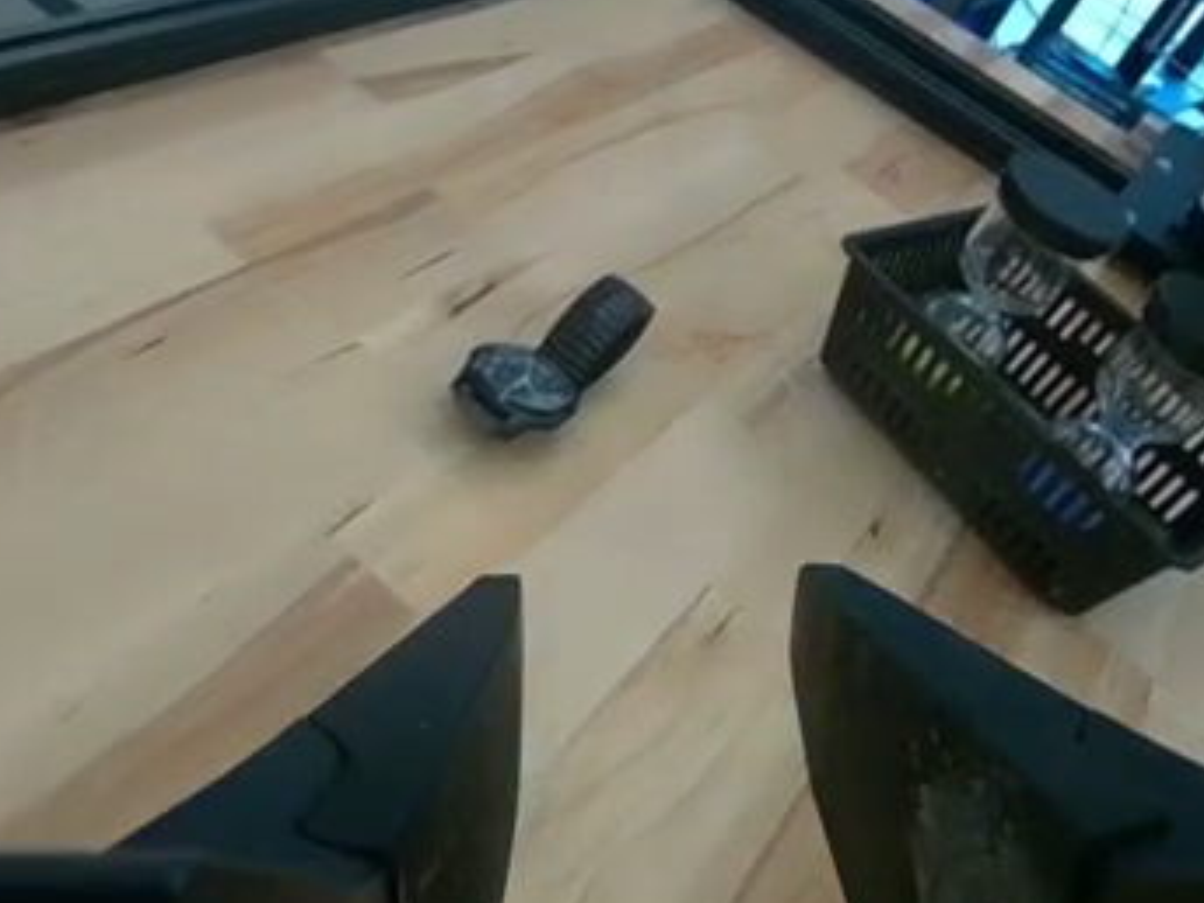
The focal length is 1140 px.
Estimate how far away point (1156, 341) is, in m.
0.35
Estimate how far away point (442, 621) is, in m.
0.09
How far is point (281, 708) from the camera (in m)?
0.26
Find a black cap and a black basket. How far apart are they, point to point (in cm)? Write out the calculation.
Black cap: at (1069, 211), depth: about 36.5 cm
Black basket: at (1086, 540), depth: about 36.2 cm
Gap in the image plane: about 10.6 cm
Depth gap = 36.5 - 36.2 = 0.3 cm
Straight-line distance = sqrt(gap in the image plane^2 + depth gap^2) = sqrt(10.6^2 + 0.3^2) = 10.6 cm
